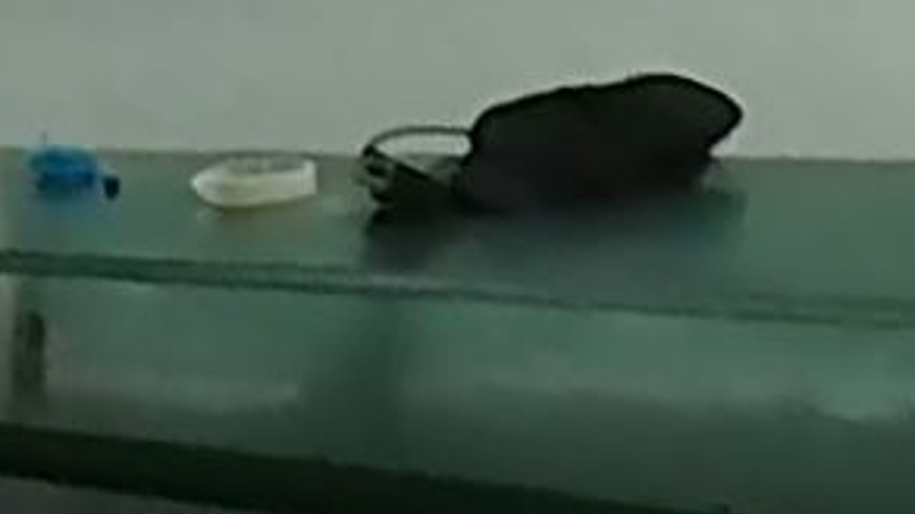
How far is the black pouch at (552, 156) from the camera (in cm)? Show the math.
Endpoints: (362, 178), (742, 118)
Real size ≈ 27.8 cm
Size in pixels = √((742 - 362)² + (178 - 118)²) = 385 px
Focal length ≈ 1880 px
Distance from the camera = focal length · real size / size in pixels = 1880 · 27.8 / 385 = 135.8 cm
